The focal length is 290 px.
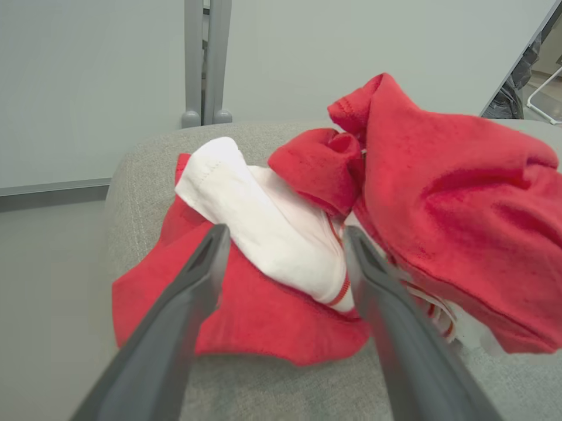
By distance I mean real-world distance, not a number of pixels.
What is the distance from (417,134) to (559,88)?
378.3 centimetres

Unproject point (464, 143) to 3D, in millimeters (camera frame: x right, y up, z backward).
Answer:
(84, 31, -131)

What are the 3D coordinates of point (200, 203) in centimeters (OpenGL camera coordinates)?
(-4.7, 0.4, -16.8)

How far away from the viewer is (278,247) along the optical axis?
0.491ft

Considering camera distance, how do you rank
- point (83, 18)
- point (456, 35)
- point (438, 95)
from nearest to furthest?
point (83, 18) < point (456, 35) < point (438, 95)

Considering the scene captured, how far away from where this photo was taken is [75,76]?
48.3 cm

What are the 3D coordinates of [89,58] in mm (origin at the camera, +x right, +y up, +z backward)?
(-328, 261, -473)

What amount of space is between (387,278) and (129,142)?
0.650m

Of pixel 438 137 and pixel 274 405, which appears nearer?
pixel 438 137

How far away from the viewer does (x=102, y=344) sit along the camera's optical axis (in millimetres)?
461

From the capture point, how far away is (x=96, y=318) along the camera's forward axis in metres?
0.486

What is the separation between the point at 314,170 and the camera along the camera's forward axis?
0.166 metres

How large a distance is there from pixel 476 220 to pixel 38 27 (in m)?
0.615

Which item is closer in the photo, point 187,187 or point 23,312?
point 187,187

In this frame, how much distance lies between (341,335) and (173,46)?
1.855ft

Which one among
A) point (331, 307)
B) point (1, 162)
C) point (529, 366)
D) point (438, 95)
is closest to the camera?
point (331, 307)

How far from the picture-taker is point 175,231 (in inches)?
7.26

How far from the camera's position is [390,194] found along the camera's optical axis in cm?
13.4

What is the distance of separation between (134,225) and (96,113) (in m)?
0.410

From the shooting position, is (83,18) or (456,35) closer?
(83,18)

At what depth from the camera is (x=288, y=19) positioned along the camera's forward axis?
0.565 meters

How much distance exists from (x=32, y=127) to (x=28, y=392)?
0.445 metres

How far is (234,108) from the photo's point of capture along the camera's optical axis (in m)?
0.655
